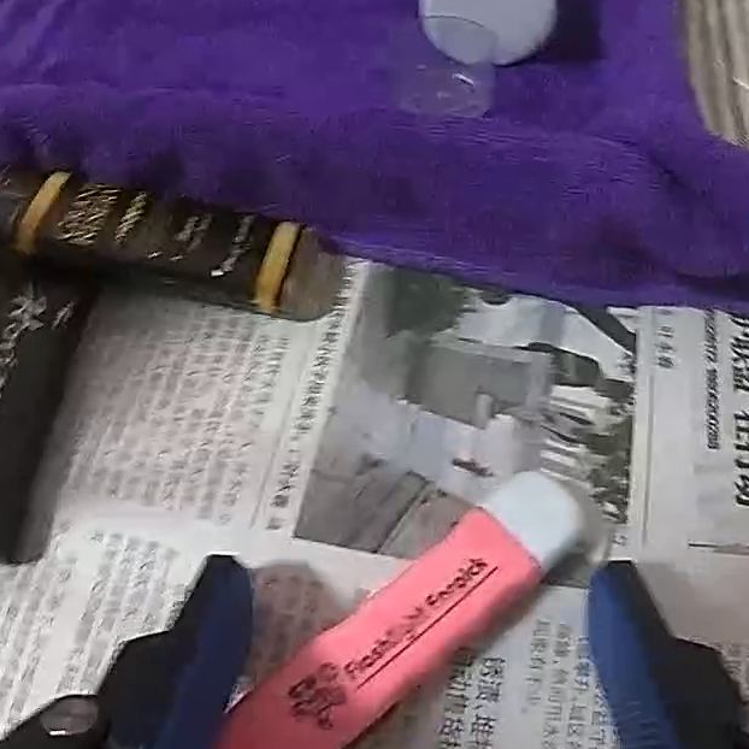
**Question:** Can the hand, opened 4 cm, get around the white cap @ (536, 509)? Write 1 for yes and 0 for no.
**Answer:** 1

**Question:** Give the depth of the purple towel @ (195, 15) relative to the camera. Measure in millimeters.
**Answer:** 213 mm

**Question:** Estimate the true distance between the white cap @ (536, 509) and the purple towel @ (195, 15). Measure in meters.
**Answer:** 0.192 m

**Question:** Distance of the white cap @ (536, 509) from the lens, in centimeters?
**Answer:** 12.6 cm

